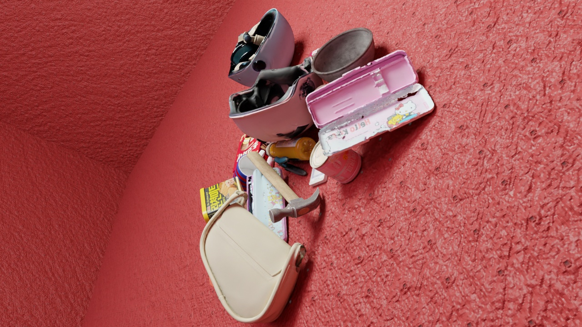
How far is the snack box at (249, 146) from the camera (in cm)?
124.7
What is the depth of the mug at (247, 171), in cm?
112.0
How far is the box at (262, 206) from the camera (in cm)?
97.2
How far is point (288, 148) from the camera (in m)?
0.984
